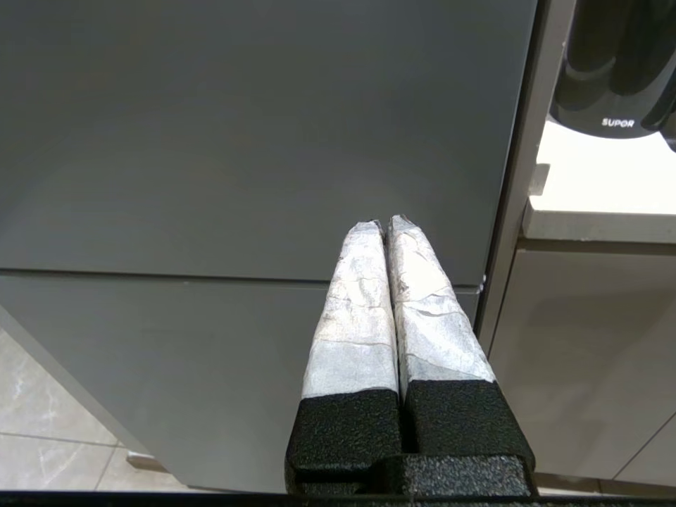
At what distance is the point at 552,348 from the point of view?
2.187ft

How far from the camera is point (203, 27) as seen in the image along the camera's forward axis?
30.8 centimetres

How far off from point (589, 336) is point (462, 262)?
321 millimetres

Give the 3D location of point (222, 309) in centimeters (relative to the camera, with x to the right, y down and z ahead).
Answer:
(-13.7, 6.7, 54.3)

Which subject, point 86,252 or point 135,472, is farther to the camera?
point 135,472

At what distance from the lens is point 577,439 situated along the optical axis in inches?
34.04

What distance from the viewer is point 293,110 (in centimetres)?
34.7

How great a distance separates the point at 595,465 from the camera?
94.5 cm

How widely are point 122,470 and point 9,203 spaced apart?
958mm

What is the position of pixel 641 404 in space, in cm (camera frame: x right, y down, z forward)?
(50.8, 25.3, 74.9)

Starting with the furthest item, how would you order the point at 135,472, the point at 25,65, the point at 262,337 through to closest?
the point at 135,472, the point at 262,337, the point at 25,65

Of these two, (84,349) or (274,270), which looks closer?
(274,270)

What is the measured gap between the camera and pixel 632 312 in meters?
0.591

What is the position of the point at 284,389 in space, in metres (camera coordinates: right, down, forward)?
(-0.080, 0.201, 0.676)

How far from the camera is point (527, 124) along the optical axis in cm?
42.1

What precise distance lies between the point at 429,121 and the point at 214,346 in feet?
1.370

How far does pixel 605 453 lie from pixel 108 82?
1.041m

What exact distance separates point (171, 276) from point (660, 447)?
3.070 ft

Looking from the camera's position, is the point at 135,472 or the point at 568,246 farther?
the point at 135,472

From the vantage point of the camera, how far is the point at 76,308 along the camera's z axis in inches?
22.77

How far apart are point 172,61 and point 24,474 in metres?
1.307

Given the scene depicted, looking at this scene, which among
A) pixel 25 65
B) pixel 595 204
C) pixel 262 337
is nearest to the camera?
pixel 25 65

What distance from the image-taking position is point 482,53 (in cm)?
30.3
